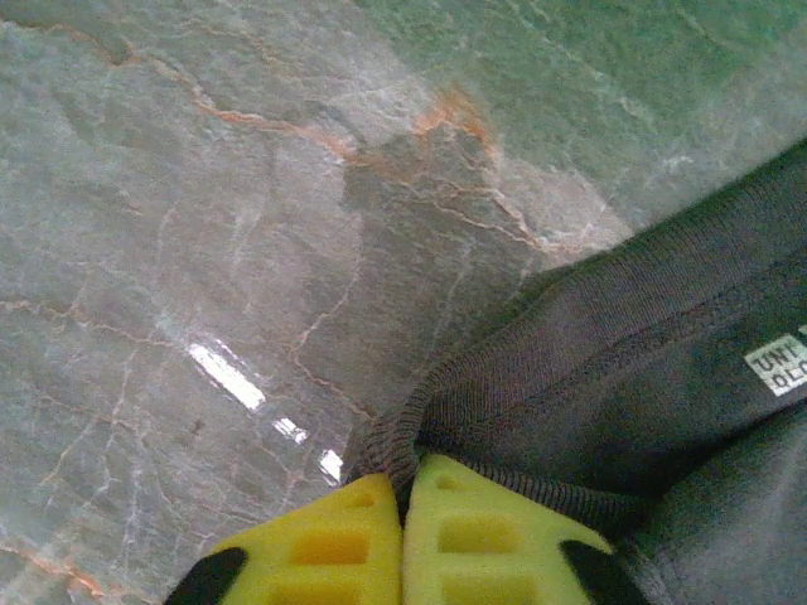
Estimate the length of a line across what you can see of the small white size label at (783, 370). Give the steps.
True size ≈ 1.1 cm
Edge pixels: (770, 343), (793, 389)
Apparent size = sqrt((793 - 770)^2 + (389 - 343)^2) = 51 px
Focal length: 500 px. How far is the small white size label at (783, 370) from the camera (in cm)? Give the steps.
Distance = focal length * true size / apparent size = 500 * 1.1 / 51 = 10.8 cm
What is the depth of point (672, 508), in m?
0.104
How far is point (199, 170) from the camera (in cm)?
10.5
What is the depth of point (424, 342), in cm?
11.2
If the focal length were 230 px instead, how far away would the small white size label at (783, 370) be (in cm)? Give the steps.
Distance = focal length * true size / apparent size = 230 * 1.1 / 51 = 5.0 cm
